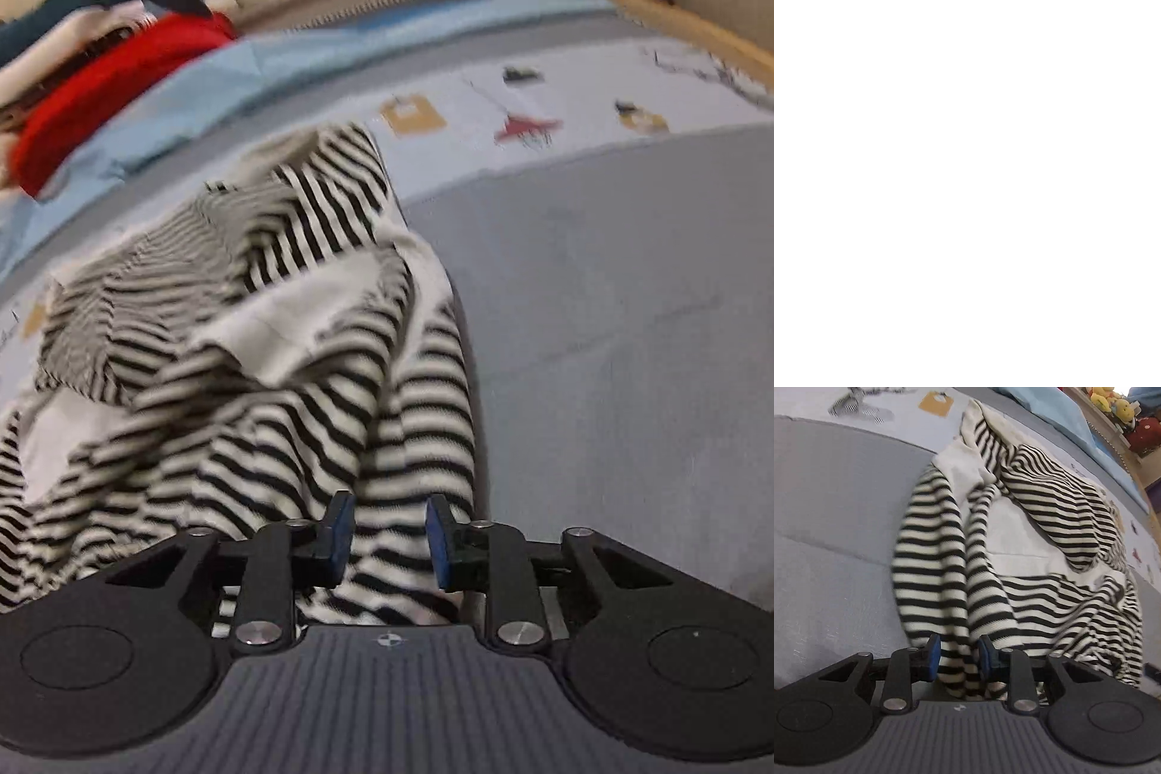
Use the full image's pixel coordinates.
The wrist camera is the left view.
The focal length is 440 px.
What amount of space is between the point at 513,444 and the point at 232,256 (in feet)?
0.885

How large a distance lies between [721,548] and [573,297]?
179 millimetres

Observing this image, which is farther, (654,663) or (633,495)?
(633,495)

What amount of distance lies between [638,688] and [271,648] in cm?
5.0

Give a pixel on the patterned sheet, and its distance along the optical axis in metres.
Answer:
(544, 96), 0.425 metres

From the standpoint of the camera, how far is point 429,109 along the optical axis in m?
0.470

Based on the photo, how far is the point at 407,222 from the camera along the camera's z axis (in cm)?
35.7

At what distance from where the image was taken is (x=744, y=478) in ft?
0.586

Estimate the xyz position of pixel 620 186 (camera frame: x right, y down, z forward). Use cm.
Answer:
(19.6, -17.1, 31.2)

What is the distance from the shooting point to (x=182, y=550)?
7.9cm

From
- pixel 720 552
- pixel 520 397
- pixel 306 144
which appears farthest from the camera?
pixel 306 144

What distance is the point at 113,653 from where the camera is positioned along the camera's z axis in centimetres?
4.5

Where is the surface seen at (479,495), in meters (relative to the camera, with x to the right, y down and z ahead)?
(0.048, 0.056, 0.224)

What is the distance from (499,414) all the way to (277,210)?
26.5cm

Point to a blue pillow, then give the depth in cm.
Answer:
(157,113), 65.7 cm

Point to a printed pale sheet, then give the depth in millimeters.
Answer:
[574, 113], 392 millimeters

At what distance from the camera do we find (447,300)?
0.883 feet

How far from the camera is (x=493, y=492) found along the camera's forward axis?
223 millimetres

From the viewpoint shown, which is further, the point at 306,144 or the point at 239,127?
the point at 239,127

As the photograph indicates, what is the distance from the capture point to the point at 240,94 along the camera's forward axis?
2.097 ft

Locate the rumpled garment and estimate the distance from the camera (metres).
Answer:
(253,369), 0.273 metres
